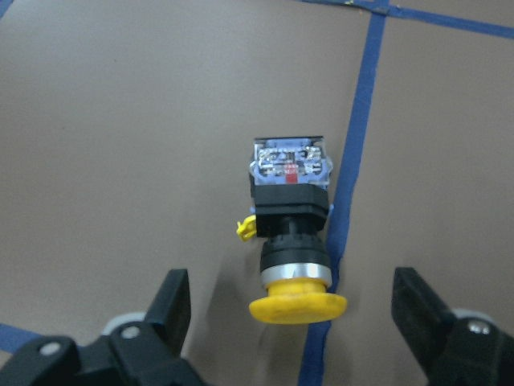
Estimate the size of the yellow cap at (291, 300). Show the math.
Physical size ≈ 3.5 cm
Edge pixels: (254, 300), (346, 300)
Size in the image = 346 - 254 = 92 px
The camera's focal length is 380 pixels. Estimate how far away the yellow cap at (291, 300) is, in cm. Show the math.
Distance = focal length * physical size / size in the image = 380 * 3.5 / 92 = 14.5 cm
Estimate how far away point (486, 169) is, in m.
0.194
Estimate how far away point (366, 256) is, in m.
0.176
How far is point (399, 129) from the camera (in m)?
0.205
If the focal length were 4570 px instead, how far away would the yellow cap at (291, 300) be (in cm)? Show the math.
Distance = focal length * physical size / size in the image = 4570 * 3.5 / 92 = 173.9 cm
